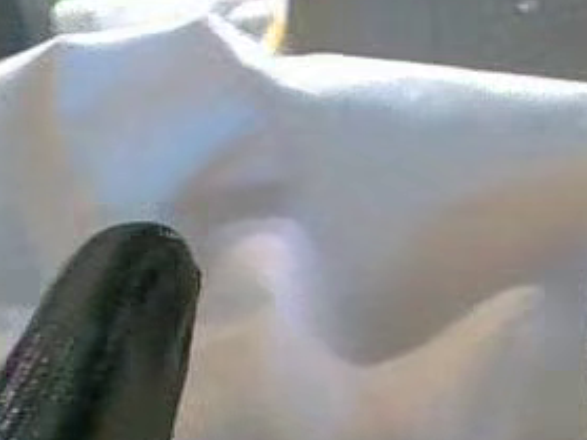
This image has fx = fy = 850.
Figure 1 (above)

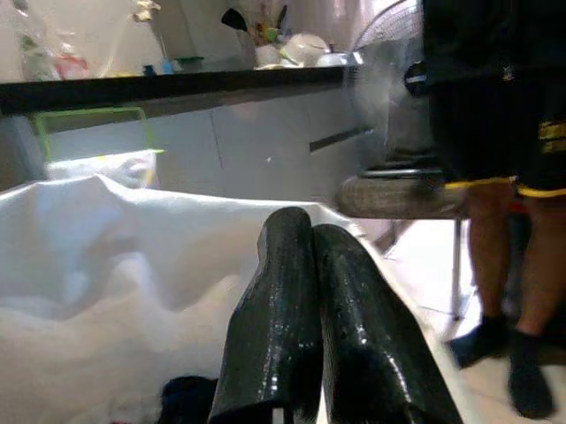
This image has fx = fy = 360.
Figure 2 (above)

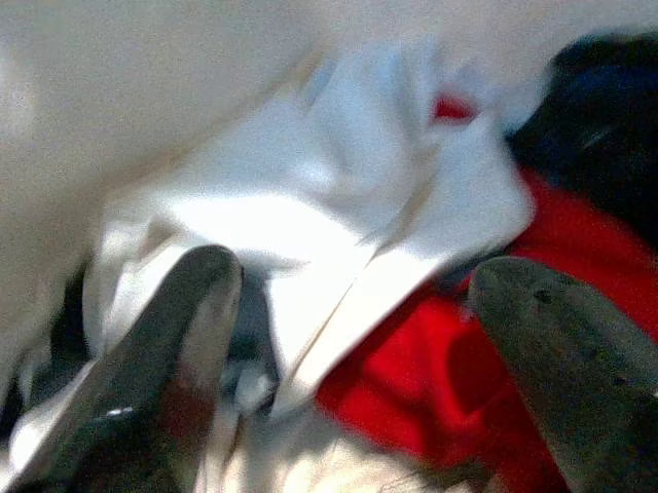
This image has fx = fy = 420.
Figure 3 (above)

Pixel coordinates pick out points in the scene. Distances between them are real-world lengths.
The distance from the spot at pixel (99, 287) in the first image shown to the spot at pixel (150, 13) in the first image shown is 0.572 m.
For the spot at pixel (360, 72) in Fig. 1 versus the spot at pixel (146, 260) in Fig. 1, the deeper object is the spot at pixel (360, 72) in Fig. 1.
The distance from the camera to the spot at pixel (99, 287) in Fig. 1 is 0.082 m.
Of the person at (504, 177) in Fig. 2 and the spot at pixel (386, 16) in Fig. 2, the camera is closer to the person at (504, 177) in Fig. 2.
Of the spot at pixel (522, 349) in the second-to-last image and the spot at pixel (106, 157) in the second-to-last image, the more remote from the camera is the spot at pixel (522, 349) in the second-to-last image.
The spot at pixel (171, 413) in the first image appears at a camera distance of 0.092 m.
